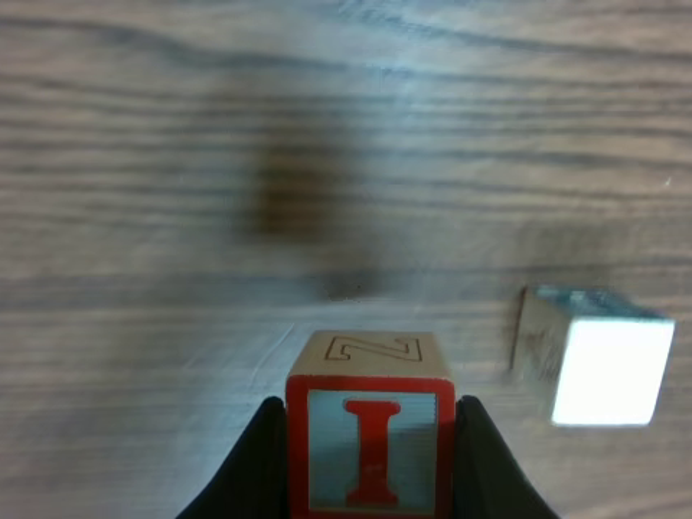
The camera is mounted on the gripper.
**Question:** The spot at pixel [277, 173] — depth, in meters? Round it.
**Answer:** Looks like 0.13m.

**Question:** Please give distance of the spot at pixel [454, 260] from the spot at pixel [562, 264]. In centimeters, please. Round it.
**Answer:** Roughly 4cm in a straight line.

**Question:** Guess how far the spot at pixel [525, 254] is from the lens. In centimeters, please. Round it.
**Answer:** The spot at pixel [525, 254] sits about 14cm away.

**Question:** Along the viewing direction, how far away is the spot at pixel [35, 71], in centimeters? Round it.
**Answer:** 12cm or so.

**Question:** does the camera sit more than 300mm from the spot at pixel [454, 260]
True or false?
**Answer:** false

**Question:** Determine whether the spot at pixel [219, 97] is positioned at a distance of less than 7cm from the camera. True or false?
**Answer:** false

